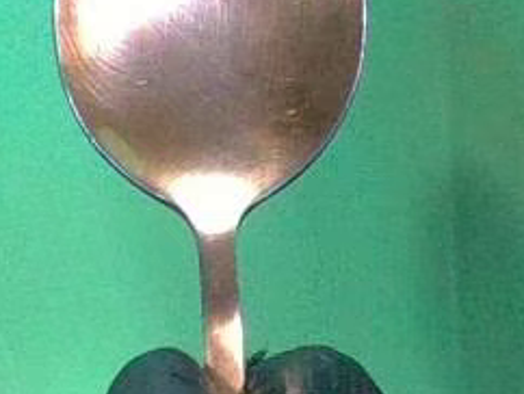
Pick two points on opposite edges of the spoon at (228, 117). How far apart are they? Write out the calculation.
Real size: about 3.5 cm
Endpoints: (79, 117), (341, 117)
Size in the image = 341 - 79 = 262 px
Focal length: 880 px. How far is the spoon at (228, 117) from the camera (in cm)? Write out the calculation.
Depth = focal length * real size / size in the image = 880 * 3.5 / 262 = 11.8 cm
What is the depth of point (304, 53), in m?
0.113
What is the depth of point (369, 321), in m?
0.288
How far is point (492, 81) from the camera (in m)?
0.229
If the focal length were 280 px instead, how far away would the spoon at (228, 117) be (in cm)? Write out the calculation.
Depth = focal length * real size / size in the image = 280 * 3.5 / 262 = 3.7 cm
